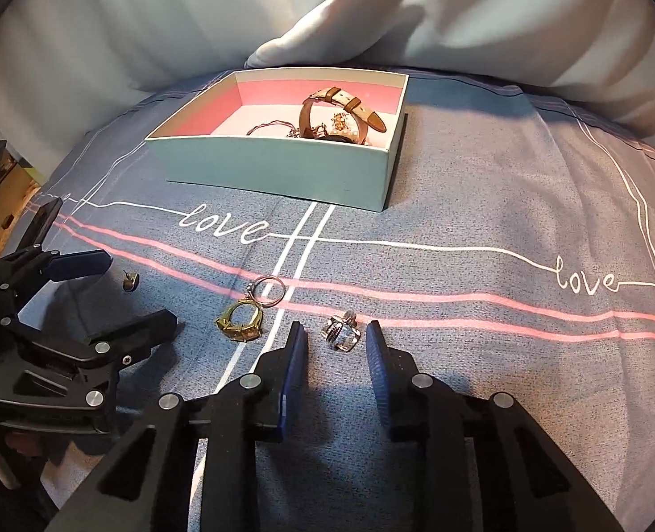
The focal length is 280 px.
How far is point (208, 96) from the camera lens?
0.228 metres

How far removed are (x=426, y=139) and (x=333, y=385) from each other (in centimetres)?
20.8

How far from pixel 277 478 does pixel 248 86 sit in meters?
0.352

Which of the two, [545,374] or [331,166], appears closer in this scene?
[545,374]

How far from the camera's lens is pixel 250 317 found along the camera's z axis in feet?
0.455

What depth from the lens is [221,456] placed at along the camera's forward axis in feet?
0.156

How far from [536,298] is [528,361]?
3.8 centimetres

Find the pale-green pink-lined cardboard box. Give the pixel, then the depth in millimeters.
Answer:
(272,171), 173 millimeters

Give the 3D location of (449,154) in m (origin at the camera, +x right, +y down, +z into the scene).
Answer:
(0.098, -0.090, 0.194)

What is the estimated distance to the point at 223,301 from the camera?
14.6 centimetres

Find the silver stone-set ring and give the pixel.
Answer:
[341, 331]

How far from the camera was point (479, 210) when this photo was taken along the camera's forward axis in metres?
0.155

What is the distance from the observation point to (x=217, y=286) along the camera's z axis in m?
0.151

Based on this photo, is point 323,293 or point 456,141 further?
point 456,141

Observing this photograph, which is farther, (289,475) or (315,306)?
(315,306)

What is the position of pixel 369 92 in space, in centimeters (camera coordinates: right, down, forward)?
(4.2, -17.5, 23.6)

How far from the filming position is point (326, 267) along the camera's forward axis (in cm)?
15.1

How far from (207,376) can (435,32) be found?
38.2 cm

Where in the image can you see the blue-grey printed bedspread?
[468,203]

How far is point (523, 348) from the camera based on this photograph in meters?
0.104
